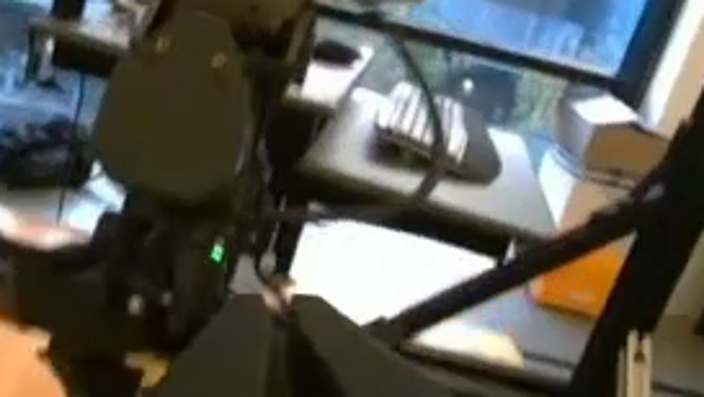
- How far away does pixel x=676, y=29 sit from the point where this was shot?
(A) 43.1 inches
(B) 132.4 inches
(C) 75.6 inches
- B
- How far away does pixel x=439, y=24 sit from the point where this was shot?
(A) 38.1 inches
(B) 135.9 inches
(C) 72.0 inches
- B
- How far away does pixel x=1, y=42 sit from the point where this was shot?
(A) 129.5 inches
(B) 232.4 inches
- A
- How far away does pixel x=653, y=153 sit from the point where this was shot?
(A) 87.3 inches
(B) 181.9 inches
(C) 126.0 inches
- C
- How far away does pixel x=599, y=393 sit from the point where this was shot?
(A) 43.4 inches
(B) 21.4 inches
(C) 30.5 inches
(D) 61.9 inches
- C
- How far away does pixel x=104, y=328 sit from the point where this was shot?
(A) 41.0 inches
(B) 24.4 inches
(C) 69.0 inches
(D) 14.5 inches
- D
